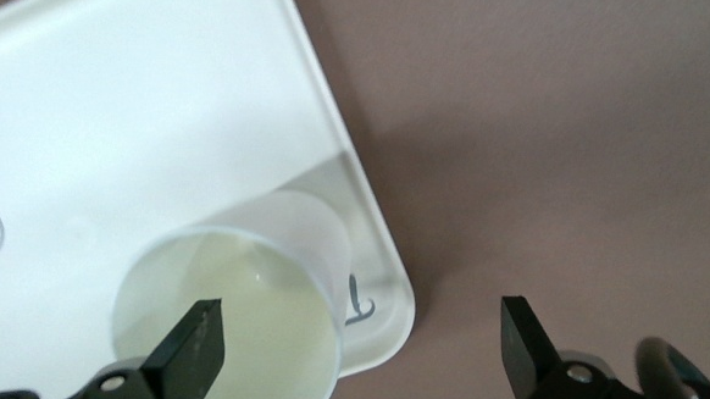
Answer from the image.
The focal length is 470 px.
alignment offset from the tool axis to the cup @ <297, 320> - Left 0.03 m, down 0.03 m
